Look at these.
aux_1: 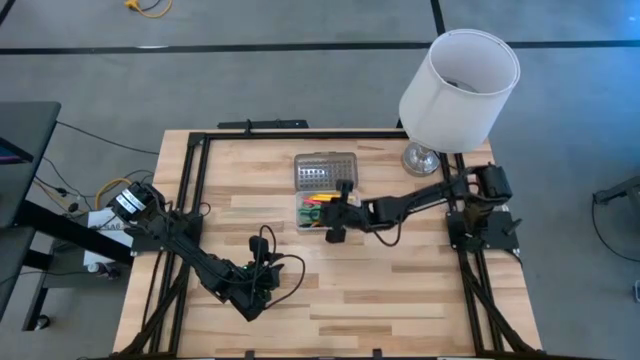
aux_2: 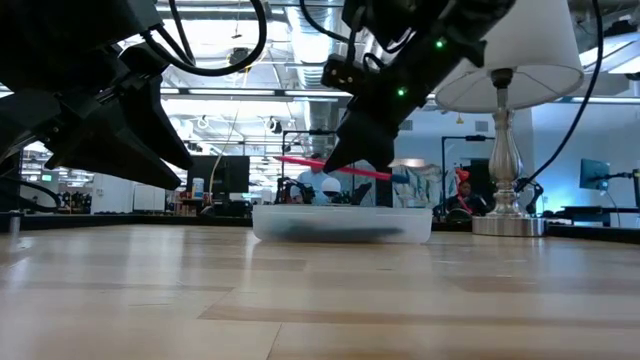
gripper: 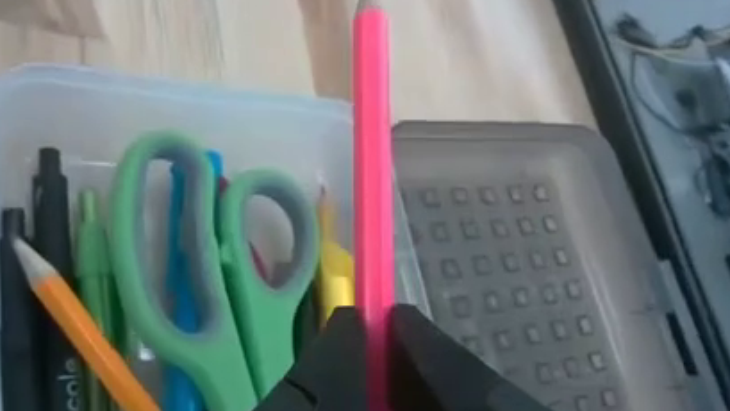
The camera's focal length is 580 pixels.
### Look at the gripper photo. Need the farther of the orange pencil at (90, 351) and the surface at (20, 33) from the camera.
The surface at (20, 33).

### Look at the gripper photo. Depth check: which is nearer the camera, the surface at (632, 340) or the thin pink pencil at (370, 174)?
The thin pink pencil at (370, 174).

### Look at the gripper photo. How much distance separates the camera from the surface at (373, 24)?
124 mm.

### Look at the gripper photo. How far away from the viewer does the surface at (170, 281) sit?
168 mm.

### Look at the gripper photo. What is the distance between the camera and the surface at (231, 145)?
203 mm.

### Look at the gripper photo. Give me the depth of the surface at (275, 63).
255 mm.

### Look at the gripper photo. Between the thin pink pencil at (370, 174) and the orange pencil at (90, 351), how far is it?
89 mm.

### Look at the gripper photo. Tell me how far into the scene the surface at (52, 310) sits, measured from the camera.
142 mm.

